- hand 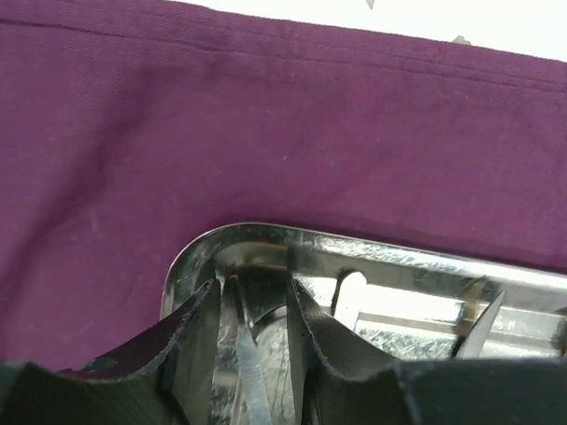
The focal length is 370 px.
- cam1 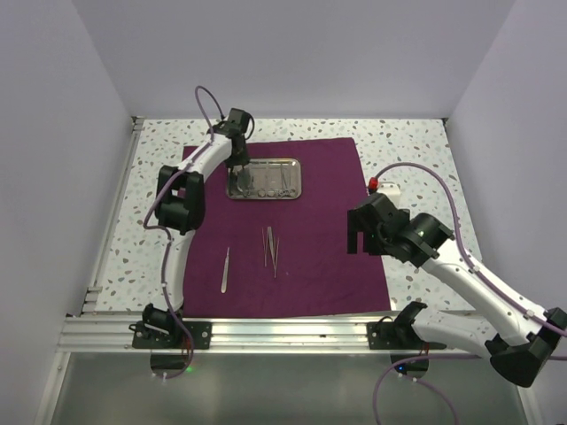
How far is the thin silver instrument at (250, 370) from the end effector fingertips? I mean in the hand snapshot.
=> around 1.7 in
